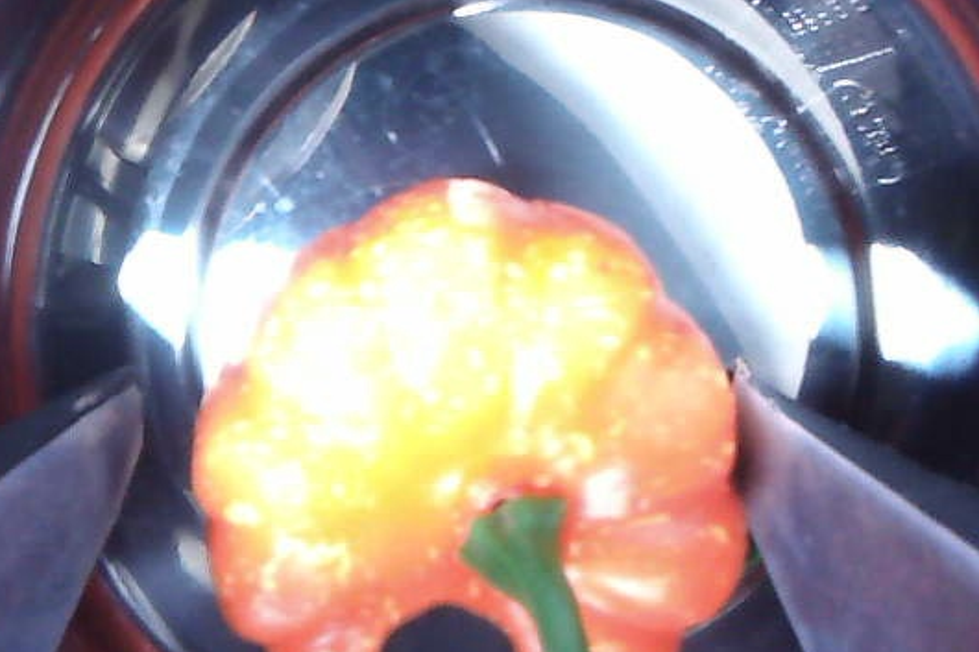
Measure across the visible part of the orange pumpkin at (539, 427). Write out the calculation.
True size ≈ 6.7 cm
Endpoints: (198, 427), (734, 427)
Size in the image = 734 - 198 = 536 px
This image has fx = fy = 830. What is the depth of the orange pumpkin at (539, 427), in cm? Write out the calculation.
Distance = focal length × true size / size in the image = 830 × 6.7 / 536 = 10.4 cm
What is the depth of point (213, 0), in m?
0.145
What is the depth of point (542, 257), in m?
0.104
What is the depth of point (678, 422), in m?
0.102
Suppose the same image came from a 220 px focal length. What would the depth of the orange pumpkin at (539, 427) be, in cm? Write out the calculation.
Distance = focal length × true size / size in the image = 220 × 6.7 / 536 = 2.8 cm
